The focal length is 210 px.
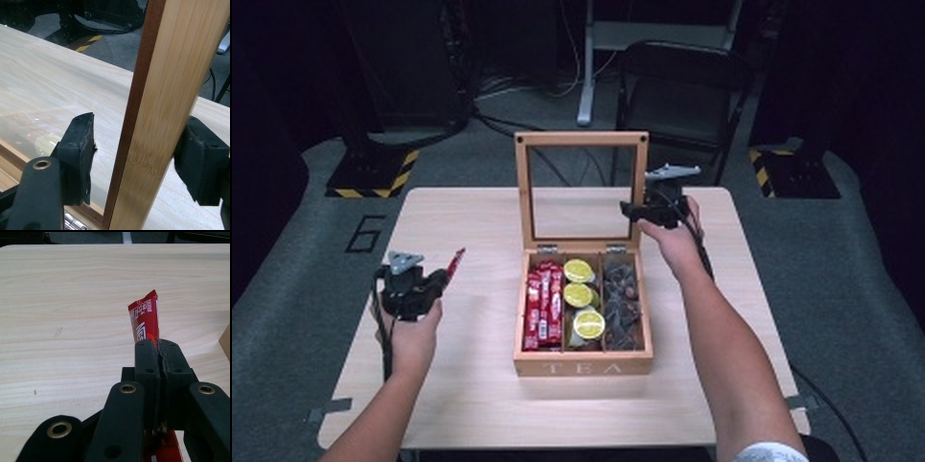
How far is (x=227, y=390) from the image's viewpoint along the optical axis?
217 millimetres

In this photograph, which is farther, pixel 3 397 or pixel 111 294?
pixel 111 294

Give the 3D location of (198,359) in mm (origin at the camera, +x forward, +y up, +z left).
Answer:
(241, -16, -100)

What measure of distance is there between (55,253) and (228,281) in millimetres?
307

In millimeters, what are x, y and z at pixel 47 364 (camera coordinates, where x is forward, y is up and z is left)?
(239, -20, 73)

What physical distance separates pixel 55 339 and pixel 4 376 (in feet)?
0.218

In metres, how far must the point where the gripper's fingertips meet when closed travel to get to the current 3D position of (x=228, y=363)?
0.171

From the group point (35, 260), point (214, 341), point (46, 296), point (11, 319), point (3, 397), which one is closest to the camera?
point (3, 397)

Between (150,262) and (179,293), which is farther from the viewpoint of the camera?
(150,262)

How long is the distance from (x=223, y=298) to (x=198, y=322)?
76mm

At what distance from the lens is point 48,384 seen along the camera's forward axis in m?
0.224

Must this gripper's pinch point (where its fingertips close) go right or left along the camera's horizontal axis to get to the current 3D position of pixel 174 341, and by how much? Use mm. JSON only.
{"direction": "right", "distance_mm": 54}

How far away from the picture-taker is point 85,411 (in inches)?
8.11

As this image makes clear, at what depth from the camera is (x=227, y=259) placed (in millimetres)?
385

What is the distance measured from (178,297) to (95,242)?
62.48 inches

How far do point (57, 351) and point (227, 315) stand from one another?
0.240 m

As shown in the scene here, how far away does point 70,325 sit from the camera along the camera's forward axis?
27.4 centimetres

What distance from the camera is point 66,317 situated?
283 mm

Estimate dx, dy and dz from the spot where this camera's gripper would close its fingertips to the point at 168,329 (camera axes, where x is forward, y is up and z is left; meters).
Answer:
(0.159, 0.031, -0.049)

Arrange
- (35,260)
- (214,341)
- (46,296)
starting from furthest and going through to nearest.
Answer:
1. (35,260)
2. (46,296)
3. (214,341)

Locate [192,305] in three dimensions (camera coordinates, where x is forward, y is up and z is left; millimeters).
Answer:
(301, 62, -117)

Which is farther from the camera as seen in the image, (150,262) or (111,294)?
(150,262)

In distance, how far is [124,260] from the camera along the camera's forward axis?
37.0cm

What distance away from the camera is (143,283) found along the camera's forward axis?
1.084 feet

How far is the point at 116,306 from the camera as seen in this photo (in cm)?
29.7

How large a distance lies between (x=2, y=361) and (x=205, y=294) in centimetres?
29.4

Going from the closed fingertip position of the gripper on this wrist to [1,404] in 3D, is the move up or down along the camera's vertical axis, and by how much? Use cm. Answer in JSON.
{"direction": "down", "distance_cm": 4.8}
